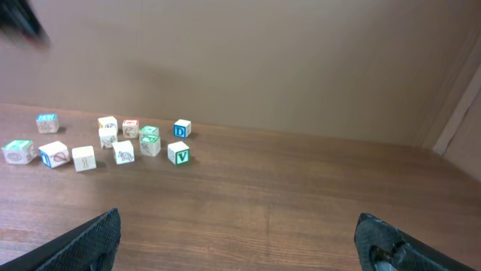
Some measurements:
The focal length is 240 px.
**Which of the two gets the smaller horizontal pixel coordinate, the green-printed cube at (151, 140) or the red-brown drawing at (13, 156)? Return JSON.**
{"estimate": "the red-brown drawing"}

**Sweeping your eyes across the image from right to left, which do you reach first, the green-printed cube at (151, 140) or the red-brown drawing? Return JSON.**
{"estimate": "the green-printed cube"}

